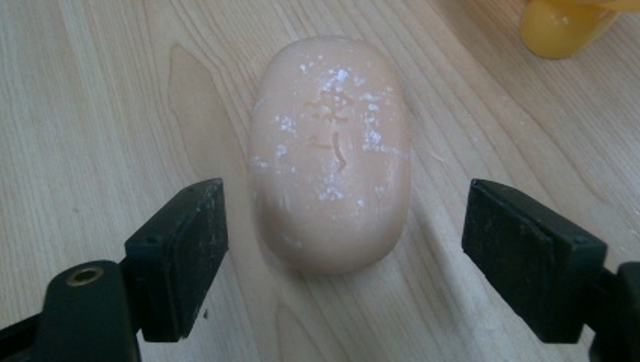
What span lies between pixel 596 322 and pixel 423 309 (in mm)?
61

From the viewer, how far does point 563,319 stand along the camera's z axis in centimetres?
6.5

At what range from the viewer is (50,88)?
6.07 inches

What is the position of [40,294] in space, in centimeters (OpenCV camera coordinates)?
(-11.0, 4.5, 12.8)

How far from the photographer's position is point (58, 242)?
0.133 metres

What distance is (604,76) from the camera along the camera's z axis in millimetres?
139

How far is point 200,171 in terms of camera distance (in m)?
0.138

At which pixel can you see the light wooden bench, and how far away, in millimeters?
(91, 113), 149 millimeters

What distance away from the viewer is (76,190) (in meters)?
0.139

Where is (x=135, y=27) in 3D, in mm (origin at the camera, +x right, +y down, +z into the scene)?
(-91, -75, 160)

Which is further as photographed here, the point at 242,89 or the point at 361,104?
the point at 242,89

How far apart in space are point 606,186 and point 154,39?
0.675 ft

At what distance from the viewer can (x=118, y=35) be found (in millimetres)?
160

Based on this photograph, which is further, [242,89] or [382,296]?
[242,89]

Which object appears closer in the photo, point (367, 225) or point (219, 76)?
point (367, 225)

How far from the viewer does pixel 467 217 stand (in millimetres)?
95

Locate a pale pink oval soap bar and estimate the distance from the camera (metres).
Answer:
(329, 151), 0.107 metres

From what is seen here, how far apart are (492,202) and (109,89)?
0.164 meters
